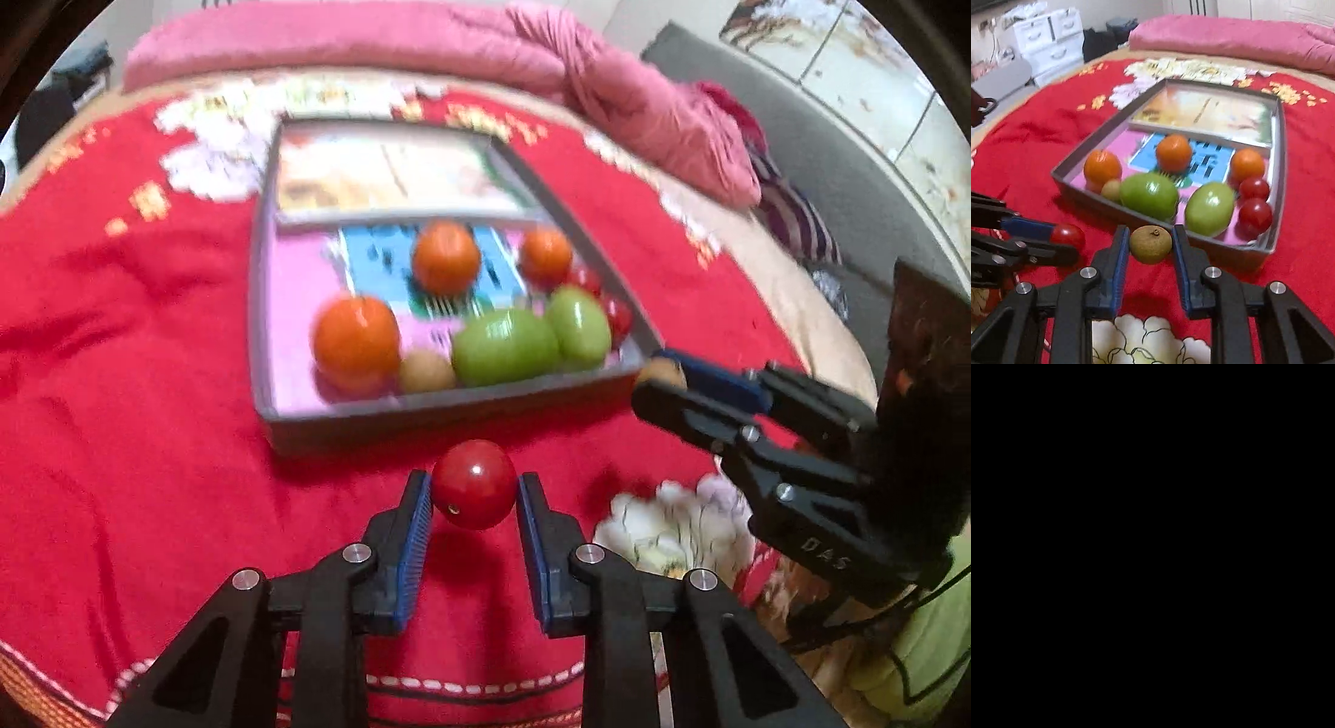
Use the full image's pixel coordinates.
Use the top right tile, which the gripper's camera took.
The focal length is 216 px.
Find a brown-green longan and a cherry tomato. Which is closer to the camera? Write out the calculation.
Brown-green longan: at (1151, 244), depth ≈ 10.7 cm
Cherry tomato: at (1068, 234), depth ≈ 15.6 cm
Comparison: 10.7 < 15.6
Answer: brown-green longan
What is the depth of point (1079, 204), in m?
0.224
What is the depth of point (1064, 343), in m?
0.042
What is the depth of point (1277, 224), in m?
0.143
